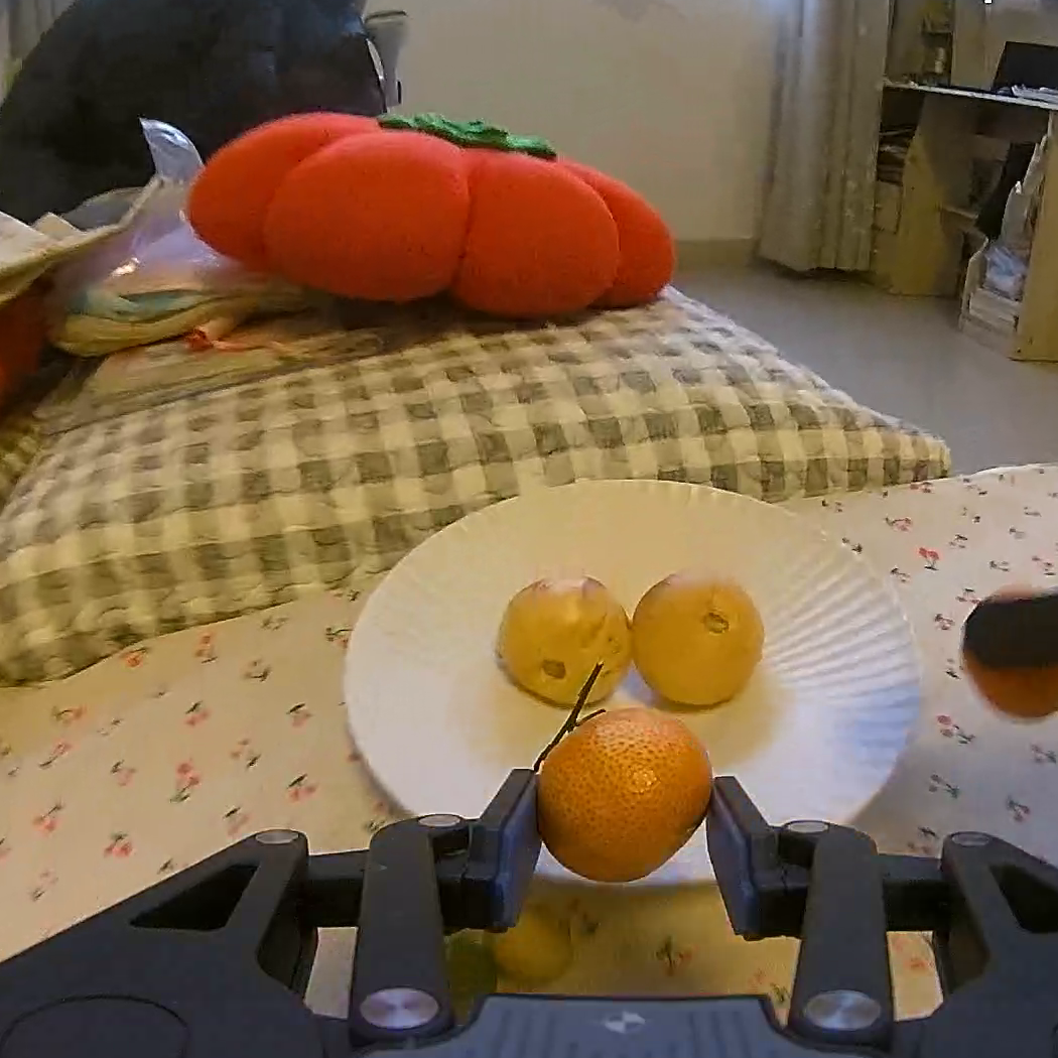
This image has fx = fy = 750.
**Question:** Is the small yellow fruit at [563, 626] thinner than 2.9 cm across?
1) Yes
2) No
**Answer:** 2

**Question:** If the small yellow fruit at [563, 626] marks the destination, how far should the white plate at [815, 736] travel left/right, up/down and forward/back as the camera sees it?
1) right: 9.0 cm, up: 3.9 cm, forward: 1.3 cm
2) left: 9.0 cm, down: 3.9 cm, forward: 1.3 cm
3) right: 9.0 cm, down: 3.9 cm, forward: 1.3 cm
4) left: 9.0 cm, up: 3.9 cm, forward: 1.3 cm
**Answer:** 4

